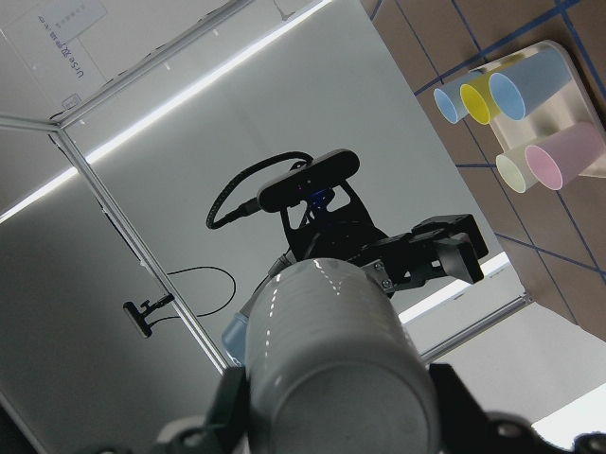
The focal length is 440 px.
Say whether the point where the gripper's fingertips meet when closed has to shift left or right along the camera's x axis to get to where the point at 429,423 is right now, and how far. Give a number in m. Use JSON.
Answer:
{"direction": "right", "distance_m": 0.022}

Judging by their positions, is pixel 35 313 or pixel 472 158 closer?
pixel 472 158

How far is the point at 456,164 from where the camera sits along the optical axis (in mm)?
1265

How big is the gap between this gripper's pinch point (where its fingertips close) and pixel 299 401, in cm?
4.6

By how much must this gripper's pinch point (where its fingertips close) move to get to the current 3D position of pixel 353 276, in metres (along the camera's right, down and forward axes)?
(0.007, -0.038, 0.010)

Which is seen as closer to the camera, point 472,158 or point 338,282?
point 338,282

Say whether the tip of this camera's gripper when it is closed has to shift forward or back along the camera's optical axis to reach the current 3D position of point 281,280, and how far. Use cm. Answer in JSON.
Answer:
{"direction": "forward", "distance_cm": 1.9}

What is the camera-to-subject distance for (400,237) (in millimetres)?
298

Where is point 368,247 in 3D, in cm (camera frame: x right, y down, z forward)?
(4.4, 1.4, 30.2)

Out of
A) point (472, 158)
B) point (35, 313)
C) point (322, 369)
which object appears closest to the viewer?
point (322, 369)

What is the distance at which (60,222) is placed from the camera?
2.38 m

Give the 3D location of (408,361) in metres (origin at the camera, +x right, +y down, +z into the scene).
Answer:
(0.028, 0.037, 0.119)

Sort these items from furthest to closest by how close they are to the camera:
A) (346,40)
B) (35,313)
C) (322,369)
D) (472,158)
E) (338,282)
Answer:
(35,313) > (346,40) > (472,158) > (338,282) > (322,369)

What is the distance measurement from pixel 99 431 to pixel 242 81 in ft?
7.18

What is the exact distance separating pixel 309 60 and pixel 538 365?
2.13 m

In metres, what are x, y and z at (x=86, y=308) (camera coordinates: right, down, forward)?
(-1.222, 0.458, 2.463)

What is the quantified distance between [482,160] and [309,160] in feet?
2.71

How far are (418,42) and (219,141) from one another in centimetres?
154.2

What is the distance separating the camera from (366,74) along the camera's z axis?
7.560 feet

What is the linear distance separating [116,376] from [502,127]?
2.46 metres

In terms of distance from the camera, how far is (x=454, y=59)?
0.90m

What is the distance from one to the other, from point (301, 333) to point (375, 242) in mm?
191

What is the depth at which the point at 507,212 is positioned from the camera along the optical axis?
1125 mm

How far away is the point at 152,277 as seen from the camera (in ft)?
4.40

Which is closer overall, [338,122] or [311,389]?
[311,389]

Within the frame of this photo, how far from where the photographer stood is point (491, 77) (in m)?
0.63

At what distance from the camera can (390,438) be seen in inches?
4.70
